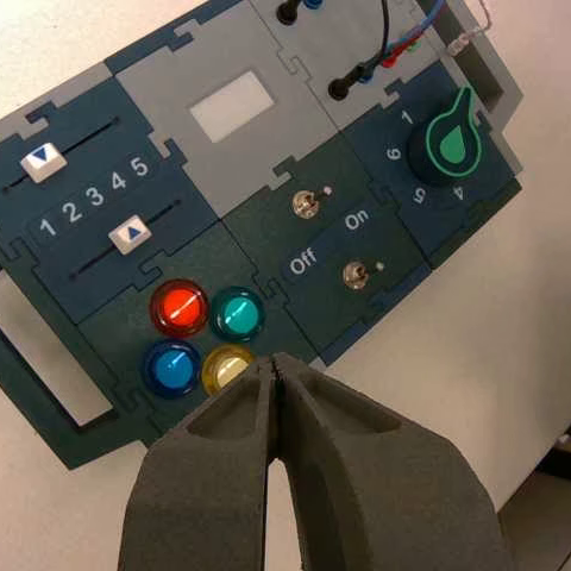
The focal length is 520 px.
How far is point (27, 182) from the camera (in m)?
0.271
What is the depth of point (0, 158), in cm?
26.8
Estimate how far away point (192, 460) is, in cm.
8.0
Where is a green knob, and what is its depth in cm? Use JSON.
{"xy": [445, 143], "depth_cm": 32.7}
